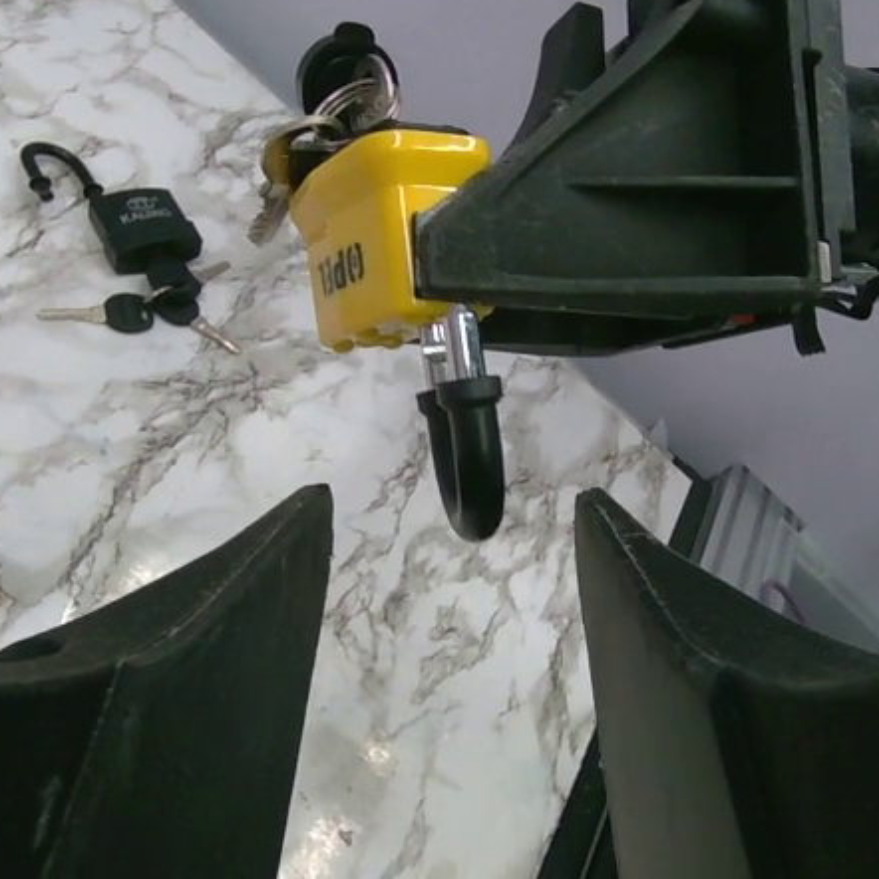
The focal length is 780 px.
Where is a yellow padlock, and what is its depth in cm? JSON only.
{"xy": [352, 211], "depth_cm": 14.7}
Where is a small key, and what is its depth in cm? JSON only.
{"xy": [128, 311], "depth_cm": 47.6}
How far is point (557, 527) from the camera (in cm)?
58.3
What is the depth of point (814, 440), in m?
0.682
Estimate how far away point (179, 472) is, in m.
0.448
